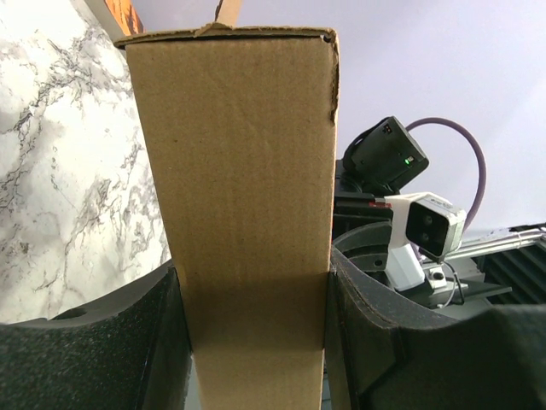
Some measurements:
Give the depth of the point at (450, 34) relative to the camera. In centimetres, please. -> 66.1
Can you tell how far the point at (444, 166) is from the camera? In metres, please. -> 0.808
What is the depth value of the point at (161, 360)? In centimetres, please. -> 9.3
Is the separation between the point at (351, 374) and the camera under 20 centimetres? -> Yes.
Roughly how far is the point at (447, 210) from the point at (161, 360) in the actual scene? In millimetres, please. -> 266
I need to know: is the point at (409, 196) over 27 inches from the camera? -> No.
